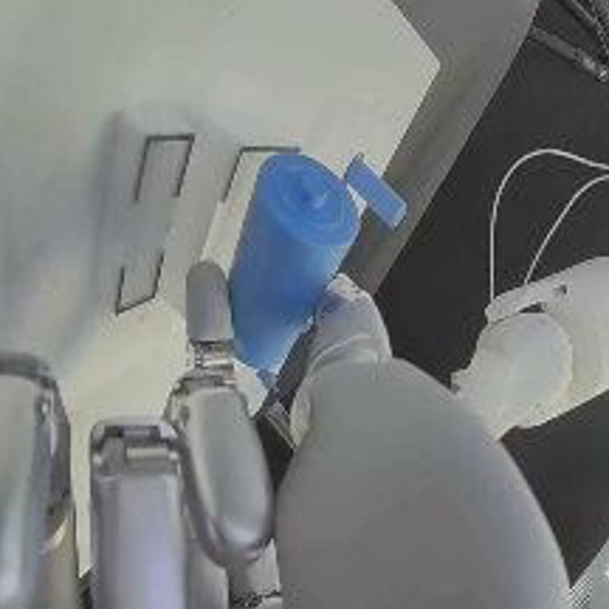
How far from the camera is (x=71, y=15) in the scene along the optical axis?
7.1 cm

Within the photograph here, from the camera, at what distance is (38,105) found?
0.249 feet

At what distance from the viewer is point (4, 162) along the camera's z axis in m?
0.075

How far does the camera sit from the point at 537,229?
2.135ft

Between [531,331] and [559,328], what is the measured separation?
31 millimetres

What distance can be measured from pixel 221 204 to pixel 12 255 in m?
0.071

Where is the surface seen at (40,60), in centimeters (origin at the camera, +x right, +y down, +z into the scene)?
(-5.9, -4.8, 7.1)

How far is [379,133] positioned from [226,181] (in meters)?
0.172

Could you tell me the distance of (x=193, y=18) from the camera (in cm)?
10.0

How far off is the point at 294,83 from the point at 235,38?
44 millimetres

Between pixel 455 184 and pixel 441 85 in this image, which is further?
pixel 455 184

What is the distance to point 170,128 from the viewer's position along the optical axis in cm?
11.7

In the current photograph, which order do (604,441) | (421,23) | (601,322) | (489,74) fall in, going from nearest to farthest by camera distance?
1. (421,23)
2. (601,322)
3. (489,74)
4. (604,441)

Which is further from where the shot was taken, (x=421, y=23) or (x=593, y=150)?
(x=593, y=150)

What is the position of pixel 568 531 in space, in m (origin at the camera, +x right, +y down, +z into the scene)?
(0.846, 0.539, 0.948)

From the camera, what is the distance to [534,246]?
673 millimetres

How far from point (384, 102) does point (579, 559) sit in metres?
1.325

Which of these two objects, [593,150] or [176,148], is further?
[593,150]

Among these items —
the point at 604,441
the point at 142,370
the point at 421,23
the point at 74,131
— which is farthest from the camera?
the point at 604,441

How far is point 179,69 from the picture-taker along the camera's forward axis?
4.20 inches

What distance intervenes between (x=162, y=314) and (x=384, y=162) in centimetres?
21.9

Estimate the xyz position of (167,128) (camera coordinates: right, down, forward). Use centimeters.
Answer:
(-4.4, -4.7, 11.6)

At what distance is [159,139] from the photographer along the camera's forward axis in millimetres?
101
